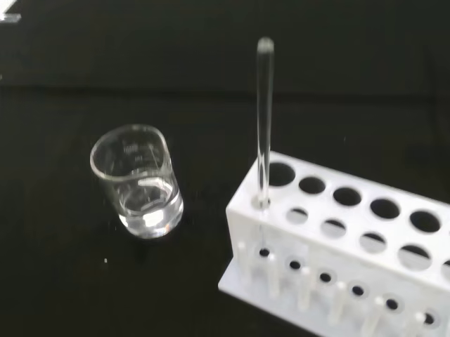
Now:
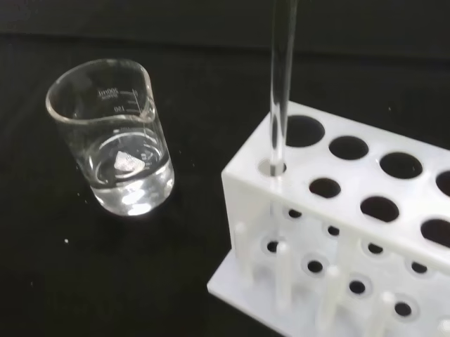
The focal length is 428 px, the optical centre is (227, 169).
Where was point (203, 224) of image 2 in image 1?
[209, 239]
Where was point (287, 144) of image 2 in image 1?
[269, 184]
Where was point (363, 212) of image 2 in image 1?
[323, 232]
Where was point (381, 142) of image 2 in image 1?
[334, 180]
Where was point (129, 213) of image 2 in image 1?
[151, 236]
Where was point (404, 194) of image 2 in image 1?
[349, 217]
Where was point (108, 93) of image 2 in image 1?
[130, 147]
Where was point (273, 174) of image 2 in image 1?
[261, 207]
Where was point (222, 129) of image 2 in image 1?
[215, 160]
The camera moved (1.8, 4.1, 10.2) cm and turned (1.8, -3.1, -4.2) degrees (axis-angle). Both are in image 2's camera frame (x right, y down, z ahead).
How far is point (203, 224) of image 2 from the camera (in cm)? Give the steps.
Same point in image 1: (209, 239)
Lens distortion: small
With the camera's turn undone = (209, 239) rotated by (-1.8, 3.1, 4.2) degrees = (227, 252)
Parallax in y = 252 - 224 = 28 px
Pixels from centre = 252 - 169 = 83 px
Depth = (focal length · move down - pixels from centre · move ahead) / parallax = (428 · 4.1 - 83 · 10.2) / 28 = (1754.8 - 846.6) / 28 = 908.2 / 28 = 32.4 cm
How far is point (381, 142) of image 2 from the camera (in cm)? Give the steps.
Same point in image 1: (334, 180)
Lens distortion: small
With the camera's turn undone = (334, 180) rotated by (-1.8, 3.1, 4.2) degrees = (358, 203)
Parallax in y = 203 - 142 = 61 px
Pixels from centre = 203 - 169 = 34 px
Depth = (focal length · move down - pixels from centre · move ahead) / parallax = (428 · 4.1 - 34 · 10.2) / 61 = (1754.8 - 346.8) / 61 = 1408 / 61 = 23.1 cm
